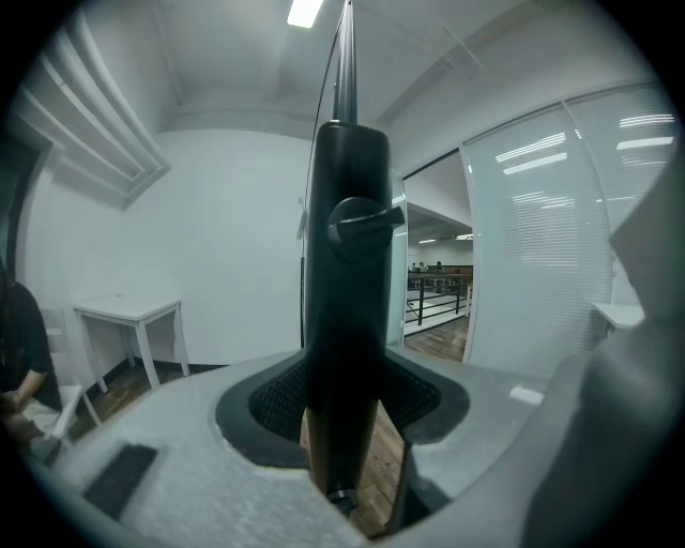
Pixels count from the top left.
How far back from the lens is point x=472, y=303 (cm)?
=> Approximately 122.3 centimeters.
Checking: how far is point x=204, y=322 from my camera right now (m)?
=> Around 1.220 meters.
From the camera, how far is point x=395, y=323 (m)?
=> The camera is 2.020 meters from point x=395, y=323.
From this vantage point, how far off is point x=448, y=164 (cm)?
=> Depth: 154.5 centimeters.
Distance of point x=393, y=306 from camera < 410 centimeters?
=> yes
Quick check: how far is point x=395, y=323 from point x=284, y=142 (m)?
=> They're about 2.549 meters apart.
